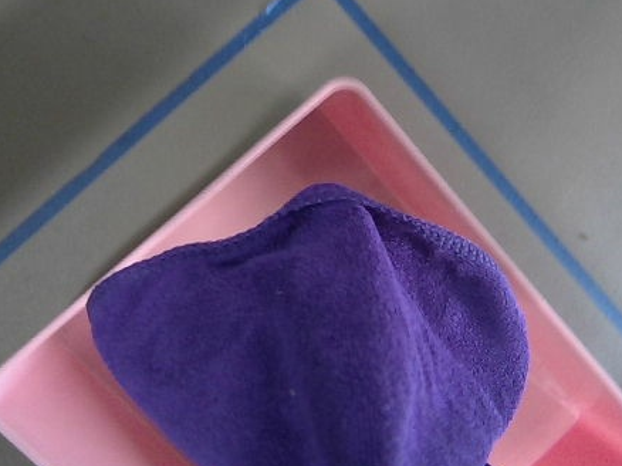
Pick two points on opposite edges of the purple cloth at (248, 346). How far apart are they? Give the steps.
Real span ≈ 12.4 cm
Edges: (98, 346), (527, 346)
Span in pixels = 527 - 98 = 429 px
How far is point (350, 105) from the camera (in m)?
0.392
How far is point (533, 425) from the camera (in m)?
0.421
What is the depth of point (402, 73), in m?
0.398
